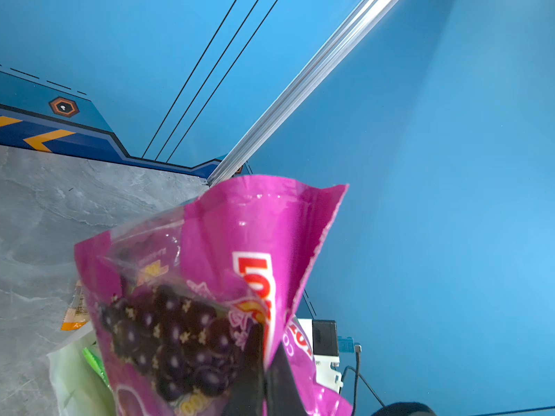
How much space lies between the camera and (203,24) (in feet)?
1.444

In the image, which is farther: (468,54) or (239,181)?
(468,54)

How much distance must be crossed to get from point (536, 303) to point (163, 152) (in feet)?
2.797

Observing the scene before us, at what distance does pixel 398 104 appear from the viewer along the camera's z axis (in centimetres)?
53.3

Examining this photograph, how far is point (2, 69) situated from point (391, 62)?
744 mm

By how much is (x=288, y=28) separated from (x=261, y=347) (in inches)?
24.36

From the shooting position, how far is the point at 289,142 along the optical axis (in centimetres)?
70.1

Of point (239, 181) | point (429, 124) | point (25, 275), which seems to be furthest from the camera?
point (429, 124)

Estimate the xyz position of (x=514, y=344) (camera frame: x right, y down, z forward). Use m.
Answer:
(0.400, 0.216, 0.423)

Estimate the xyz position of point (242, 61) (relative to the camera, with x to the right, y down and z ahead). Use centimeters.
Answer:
(-8.4, -32.3, 54.2)

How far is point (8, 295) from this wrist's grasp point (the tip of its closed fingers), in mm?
483

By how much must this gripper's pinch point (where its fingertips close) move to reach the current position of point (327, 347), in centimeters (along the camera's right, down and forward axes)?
(5.6, 8.2, 14.5)

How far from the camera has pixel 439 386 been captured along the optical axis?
0.478m

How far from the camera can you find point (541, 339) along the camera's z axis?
0.406 m

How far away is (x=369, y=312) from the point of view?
55.6cm

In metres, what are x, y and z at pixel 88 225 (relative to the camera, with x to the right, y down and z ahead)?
(-0.397, 0.035, 0.466)

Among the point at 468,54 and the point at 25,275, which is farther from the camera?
the point at 468,54

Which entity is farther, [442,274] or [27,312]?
[442,274]

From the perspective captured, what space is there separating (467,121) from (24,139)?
35.02 inches

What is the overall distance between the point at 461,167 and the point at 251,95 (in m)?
0.507

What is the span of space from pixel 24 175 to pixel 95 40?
0.284 meters

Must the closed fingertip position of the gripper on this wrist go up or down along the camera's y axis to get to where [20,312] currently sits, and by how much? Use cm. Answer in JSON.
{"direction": "down", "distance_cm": 10.2}

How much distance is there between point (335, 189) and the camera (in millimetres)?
97

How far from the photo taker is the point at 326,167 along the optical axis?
0.628 metres

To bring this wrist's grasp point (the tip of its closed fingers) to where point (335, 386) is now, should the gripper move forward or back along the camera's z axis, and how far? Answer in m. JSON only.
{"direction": "forward", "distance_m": 0.137}

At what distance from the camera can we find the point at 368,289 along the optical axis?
560mm

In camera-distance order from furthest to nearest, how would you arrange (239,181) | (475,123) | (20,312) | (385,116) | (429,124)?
1. (385,116)
2. (429,124)
3. (475,123)
4. (20,312)
5. (239,181)
